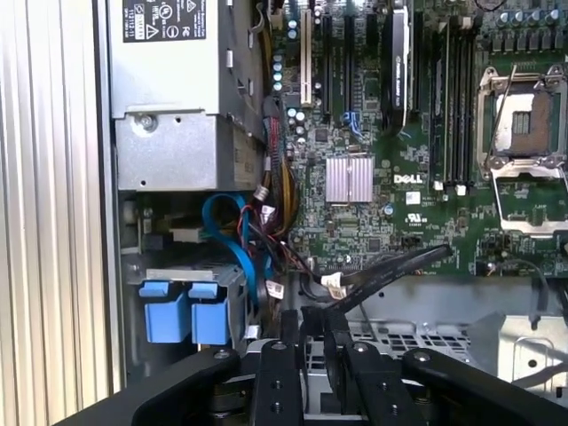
**Question:** depth from camera for the spot at pixel <428, 97>
Give it in centimetres.
**Answer:** 32.0 cm.

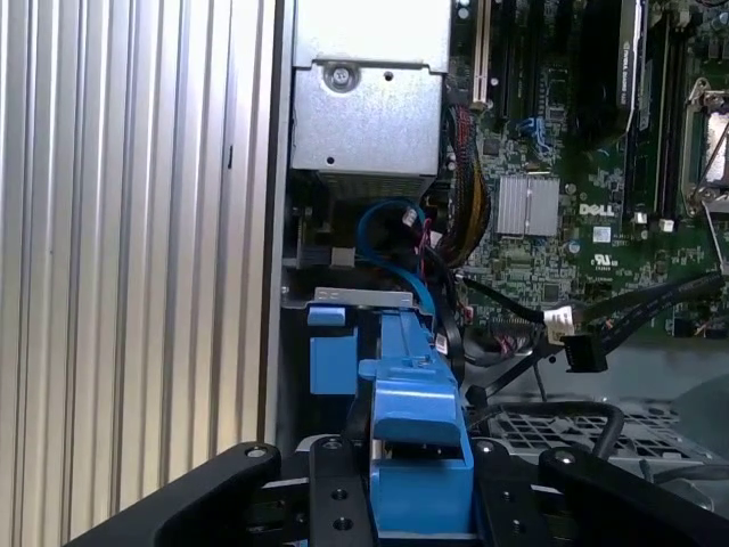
**Question:** depth from camera for the spot at pixel <410, 165>
Give it in centimetres.
**Answer:** 19.0 cm.

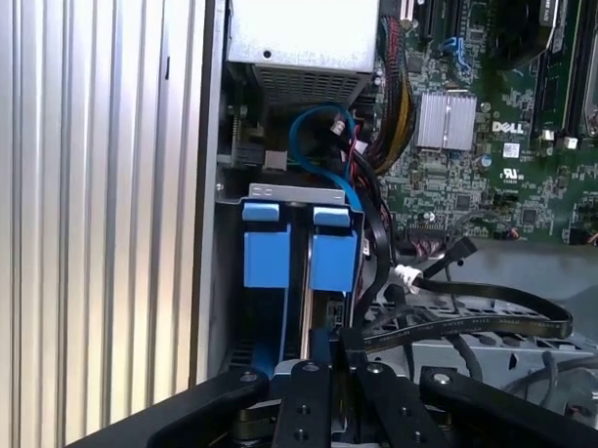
**Question:** depth from camera for the spot at pixel <489, 21>
Give it in centimetres.
**Answer:** 30.0 cm.

